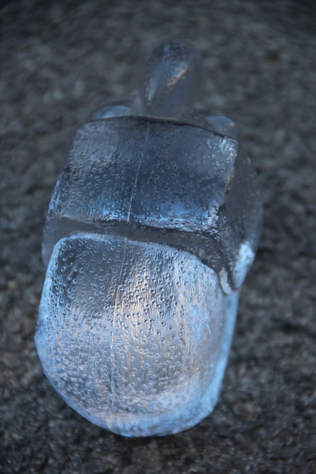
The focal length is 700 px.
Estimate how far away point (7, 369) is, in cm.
16.1
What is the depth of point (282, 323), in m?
0.163
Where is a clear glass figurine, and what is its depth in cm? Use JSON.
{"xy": [149, 253], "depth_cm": 12.1}
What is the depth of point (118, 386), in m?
0.122
